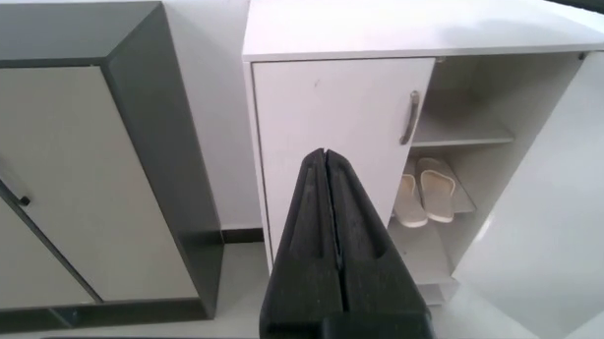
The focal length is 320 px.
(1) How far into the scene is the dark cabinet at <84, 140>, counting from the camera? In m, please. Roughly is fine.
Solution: Roughly 0.47 metres
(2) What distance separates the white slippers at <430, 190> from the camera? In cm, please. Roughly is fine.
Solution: Roughly 76 centimetres
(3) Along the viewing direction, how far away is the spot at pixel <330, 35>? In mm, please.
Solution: Roughly 444 millimetres
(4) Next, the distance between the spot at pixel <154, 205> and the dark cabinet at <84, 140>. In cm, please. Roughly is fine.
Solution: Roughly 16 centimetres
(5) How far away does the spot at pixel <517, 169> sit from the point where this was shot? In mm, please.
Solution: Roughly 592 millimetres
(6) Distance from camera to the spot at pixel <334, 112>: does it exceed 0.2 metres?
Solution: Yes
